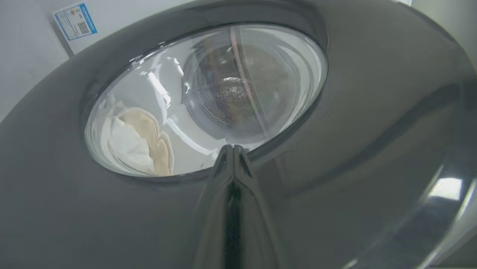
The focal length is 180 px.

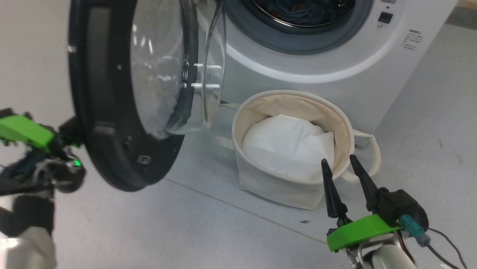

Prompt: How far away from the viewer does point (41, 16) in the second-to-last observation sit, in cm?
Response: 44.9 cm.

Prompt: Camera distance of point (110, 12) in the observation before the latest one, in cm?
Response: 41.7 cm.

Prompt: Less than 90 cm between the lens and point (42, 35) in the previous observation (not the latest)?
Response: Yep.

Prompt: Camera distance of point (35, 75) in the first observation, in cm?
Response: 45.9 cm.

